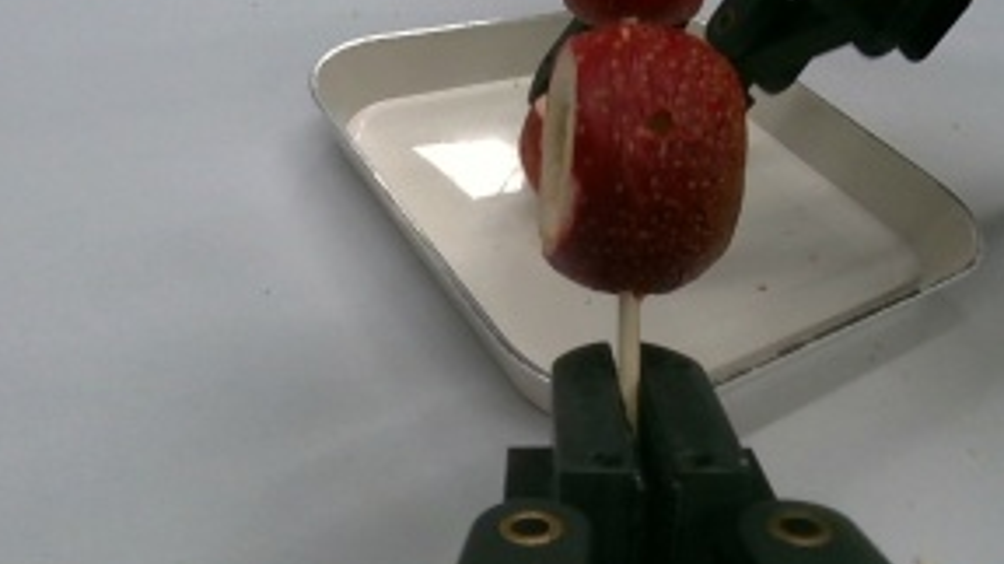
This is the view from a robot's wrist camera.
1. Calculate the distance from the red hawthorn fruit at 648,124 to the tray at 858,236. [inches]
6.7 inches.
2. Edge to edge, how wide is the red hawthorn fruit at 648,124? [inches]
0.9 inches.
3. camera to the tray distance pls
[inches]
8.8 inches.
